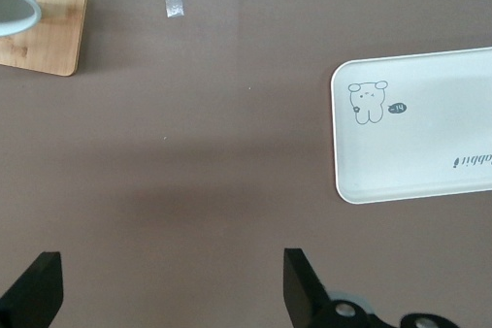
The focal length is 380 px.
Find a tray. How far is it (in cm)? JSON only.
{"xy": [419, 119], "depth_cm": 56.3}
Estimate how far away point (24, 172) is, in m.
0.561
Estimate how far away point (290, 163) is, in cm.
56.8
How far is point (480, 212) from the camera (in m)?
0.583
